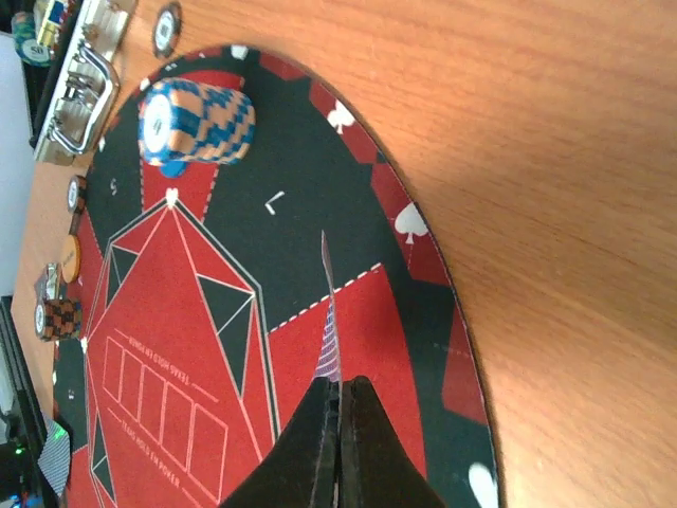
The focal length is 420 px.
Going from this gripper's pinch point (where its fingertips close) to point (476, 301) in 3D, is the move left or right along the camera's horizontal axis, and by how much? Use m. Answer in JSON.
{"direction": "right", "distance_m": 0.044}

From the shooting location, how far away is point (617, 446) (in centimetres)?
10.9

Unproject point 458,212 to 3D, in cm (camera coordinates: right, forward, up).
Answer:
(4.1, 14.2, 1.4)

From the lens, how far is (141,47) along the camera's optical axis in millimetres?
330

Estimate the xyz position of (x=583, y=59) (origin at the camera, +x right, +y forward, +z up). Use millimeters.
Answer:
(71, 118, 55)

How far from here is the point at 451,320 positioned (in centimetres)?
14.0

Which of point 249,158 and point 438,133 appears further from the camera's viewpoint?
point 249,158

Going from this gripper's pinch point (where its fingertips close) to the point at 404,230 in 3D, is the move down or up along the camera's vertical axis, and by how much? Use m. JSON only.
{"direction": "up", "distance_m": 0.041}

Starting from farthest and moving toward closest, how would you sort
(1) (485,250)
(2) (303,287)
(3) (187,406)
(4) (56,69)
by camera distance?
(4) (56,69) → (3) (187,406) → (2) (303,287) → (1) (485,250)

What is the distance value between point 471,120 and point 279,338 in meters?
0.127

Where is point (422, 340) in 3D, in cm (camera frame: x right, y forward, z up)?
(3.0, 14.7, -3.1)

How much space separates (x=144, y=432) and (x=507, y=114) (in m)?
0.307

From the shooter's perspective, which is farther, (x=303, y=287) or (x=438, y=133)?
(x=303, y=287)

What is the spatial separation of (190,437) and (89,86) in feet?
1.061

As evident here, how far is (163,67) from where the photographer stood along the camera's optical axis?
0.298 m

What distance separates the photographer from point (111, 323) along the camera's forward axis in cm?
34.4

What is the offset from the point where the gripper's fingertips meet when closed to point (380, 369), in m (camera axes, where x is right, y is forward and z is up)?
(0.015, 0.063, -0.013)

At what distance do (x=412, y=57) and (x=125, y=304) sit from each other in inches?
11.22

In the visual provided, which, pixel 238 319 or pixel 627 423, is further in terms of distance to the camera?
pixel 238 319

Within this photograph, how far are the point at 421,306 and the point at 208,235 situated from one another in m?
0.147

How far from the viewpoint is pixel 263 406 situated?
20.5 centimetres

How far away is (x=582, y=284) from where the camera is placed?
0.116m

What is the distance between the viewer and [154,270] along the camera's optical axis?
29.3 cm

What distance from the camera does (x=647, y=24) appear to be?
10.8 centimetres

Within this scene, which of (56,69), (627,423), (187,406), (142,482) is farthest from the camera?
(56,69)

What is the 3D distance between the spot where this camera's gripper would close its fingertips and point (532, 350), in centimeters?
6.4

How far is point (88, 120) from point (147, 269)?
0.696 feet
